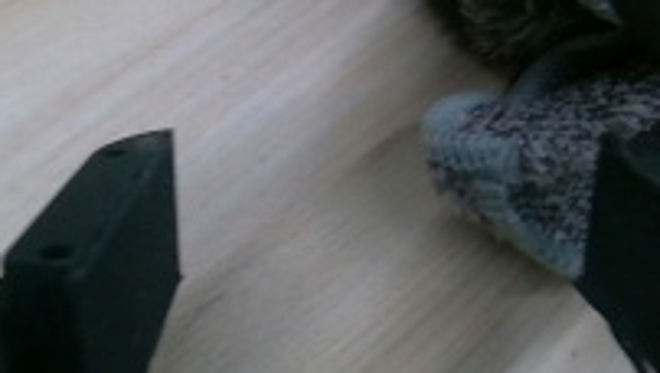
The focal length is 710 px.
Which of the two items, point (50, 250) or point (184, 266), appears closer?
point (50, 250)

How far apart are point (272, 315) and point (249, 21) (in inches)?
2.39

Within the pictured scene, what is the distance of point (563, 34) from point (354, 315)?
0.06m

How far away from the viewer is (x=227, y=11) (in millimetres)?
142

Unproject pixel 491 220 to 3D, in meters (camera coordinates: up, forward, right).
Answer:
(-0.005, 0.117, 0.027)

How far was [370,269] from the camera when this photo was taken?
0.399 feet

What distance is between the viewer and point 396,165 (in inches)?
5.21

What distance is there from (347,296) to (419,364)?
0.62 inches

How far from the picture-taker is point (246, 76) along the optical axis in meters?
0.14

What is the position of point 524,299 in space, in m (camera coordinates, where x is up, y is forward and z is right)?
(-0.019, 0.124, 0.034)

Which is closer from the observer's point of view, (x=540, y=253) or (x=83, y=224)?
(x=83, y=224)

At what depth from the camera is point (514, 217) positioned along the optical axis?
0.11 meters

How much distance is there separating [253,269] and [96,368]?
0.166 ft

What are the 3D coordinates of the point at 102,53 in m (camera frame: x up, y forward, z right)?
(0.025, 0.132, -0.043)

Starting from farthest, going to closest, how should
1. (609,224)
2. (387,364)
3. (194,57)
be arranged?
(194,57) > (387,364) > (609,224)

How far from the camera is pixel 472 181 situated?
0.360 feet

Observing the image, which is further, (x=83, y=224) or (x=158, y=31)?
(x=158, y=31)

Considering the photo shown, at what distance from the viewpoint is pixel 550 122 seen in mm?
114

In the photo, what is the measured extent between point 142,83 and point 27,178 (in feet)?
0.09

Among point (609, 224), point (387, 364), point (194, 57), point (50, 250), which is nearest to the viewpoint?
point (50, 250)

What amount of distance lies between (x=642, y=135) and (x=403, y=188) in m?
0.05

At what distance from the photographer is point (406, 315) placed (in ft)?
0.39

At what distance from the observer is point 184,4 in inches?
5.55
